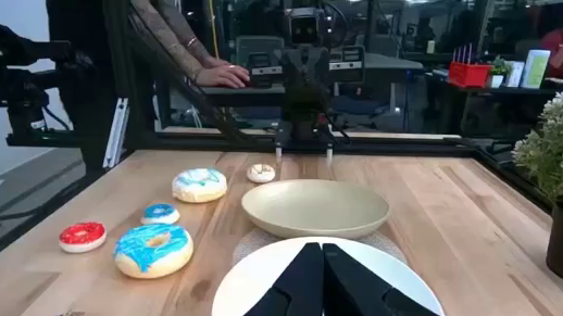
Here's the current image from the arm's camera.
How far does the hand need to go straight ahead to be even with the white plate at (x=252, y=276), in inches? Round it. approximately 8 in
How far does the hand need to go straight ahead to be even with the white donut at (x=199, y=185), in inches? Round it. approximately 16 in
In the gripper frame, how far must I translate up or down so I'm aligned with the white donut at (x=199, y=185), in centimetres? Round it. 11 cm down
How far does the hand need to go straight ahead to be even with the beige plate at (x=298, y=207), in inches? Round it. approximately 15 in
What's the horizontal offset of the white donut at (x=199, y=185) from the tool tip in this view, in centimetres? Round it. 15 cm to the left
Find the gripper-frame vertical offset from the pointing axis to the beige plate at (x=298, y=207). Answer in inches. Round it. 5 in down
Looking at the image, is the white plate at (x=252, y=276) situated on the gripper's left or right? left
